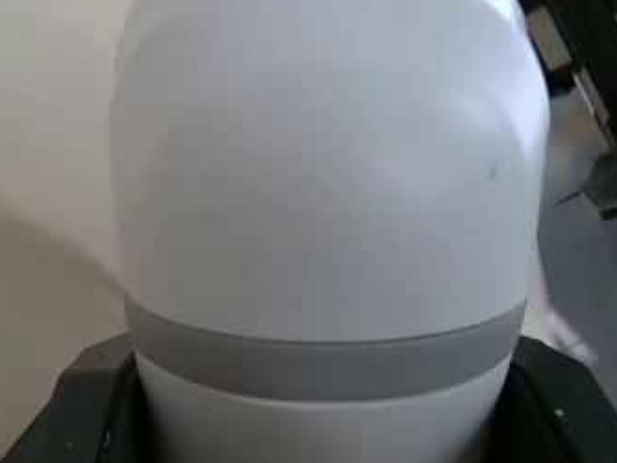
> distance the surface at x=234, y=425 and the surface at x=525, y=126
1.5 inches.
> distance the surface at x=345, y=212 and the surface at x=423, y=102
0.5 inches.
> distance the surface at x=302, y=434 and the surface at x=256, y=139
1.1 inches.
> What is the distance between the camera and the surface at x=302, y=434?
2.6 inches.
